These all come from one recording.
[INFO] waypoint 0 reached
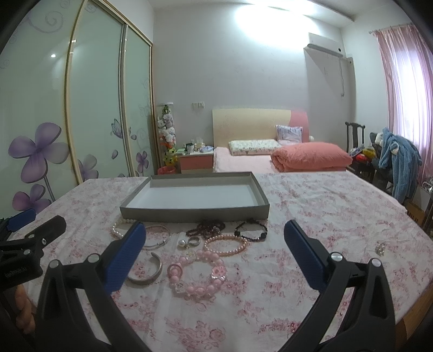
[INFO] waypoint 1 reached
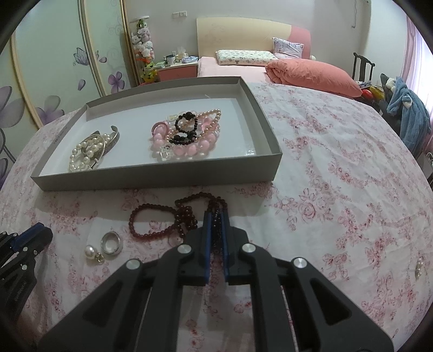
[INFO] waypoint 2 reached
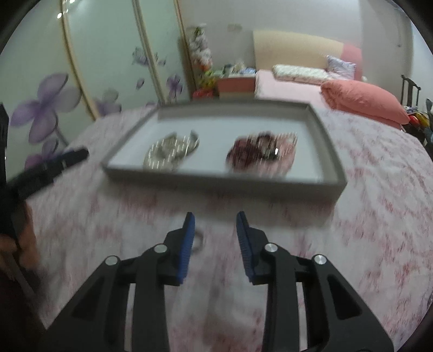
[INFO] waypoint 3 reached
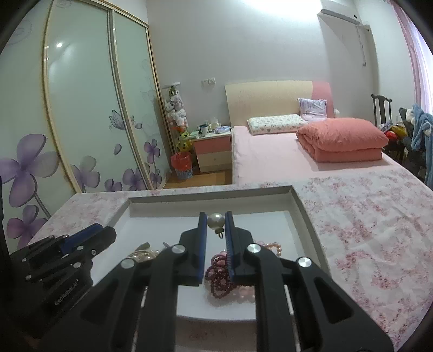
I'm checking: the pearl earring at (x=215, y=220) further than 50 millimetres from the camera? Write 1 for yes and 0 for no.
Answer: 1
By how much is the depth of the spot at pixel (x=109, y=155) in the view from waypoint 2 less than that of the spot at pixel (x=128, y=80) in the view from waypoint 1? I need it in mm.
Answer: 1385 millimetres.
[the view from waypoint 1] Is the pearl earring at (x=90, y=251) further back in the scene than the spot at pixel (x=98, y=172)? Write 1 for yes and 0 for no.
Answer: 0
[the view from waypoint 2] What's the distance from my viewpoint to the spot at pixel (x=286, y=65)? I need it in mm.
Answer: 1566 millimetres.
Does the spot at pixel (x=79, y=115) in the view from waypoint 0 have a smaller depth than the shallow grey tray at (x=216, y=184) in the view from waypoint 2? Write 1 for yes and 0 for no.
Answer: 0
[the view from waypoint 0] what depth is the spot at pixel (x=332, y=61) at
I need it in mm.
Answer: 1876 millimetres.
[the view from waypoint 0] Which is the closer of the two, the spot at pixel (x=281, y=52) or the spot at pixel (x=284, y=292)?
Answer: The spot at pixel (x=284, y=292).
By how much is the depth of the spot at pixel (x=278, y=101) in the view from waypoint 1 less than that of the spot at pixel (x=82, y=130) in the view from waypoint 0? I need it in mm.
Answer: 645 millimetres.
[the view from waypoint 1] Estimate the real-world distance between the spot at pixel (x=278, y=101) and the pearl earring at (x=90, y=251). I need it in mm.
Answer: 335 millimetres.
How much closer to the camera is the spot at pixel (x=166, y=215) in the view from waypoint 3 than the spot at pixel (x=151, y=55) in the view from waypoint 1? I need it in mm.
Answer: 1204 millimetres.
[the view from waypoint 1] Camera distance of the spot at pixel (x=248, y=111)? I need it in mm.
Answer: 215 millimetres.
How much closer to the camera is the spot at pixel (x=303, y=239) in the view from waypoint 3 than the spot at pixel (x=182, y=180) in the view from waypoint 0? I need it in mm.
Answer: 318 millimetres.
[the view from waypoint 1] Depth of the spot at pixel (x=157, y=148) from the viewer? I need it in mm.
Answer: 176 millimetres.
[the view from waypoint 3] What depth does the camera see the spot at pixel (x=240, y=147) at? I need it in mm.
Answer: 1437 millimetres.
